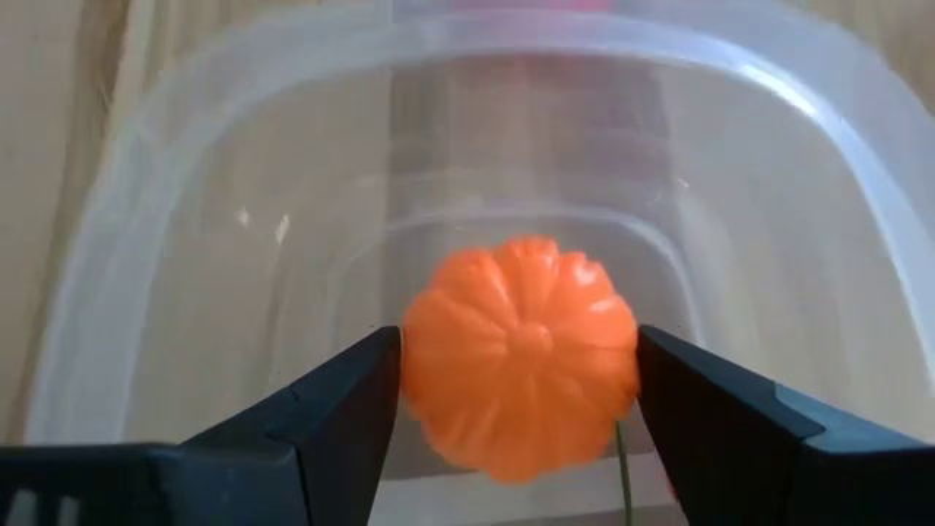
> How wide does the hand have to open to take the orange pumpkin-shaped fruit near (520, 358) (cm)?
4.8
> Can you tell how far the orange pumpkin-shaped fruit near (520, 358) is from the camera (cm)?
9.2
